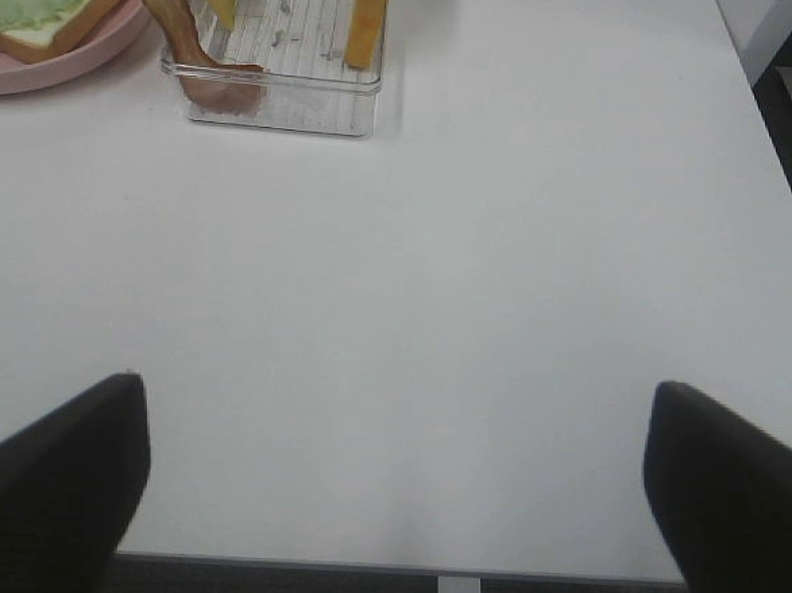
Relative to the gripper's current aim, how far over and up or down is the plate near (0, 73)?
23.6 cm to the left, then 2.6 cm up.
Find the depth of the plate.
Approximately 41.0 cm.
